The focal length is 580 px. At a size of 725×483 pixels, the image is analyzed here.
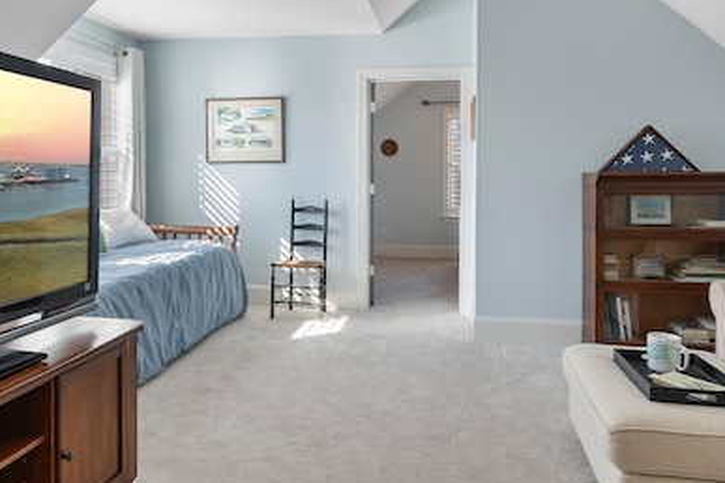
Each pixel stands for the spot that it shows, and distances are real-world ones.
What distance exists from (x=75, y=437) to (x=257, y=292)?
11.4 feet

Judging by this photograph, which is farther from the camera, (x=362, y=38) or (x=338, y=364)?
(x=362, y=38)

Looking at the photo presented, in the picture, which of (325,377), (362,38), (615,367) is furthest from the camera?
(362,38)

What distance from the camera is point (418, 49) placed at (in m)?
4.73

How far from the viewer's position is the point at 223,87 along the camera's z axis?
5.05 m

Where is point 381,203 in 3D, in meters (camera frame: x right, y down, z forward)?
(0.26, -0.55, 8.12)

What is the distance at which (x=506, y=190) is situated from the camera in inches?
157

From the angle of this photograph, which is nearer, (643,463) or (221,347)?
(643,463)

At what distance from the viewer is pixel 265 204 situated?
5.12 metres

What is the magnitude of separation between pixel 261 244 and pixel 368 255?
37.6 inches

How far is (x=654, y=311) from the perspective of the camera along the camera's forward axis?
12.1 ft

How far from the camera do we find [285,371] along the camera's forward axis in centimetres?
343

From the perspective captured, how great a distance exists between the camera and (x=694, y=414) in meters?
1.76

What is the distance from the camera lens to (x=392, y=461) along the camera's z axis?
7.75ft

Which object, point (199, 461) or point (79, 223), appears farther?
point (199, 461)

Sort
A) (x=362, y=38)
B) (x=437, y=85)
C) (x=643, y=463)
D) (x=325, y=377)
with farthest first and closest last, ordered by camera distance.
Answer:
(x=437, y=85), (x=362, y=38), (x=325, y=377), (x=643, y=463)

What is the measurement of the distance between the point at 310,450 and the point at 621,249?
2335 mm

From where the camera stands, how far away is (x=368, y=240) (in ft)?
16.4

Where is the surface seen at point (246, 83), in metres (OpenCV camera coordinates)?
(-1.02, -1.40, 5.02)

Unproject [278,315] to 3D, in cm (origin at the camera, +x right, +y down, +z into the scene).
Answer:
(-69, 59, 479)

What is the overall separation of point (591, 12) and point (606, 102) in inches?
23.9

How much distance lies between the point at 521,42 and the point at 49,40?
291 centimetres

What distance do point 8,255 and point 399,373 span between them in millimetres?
2266
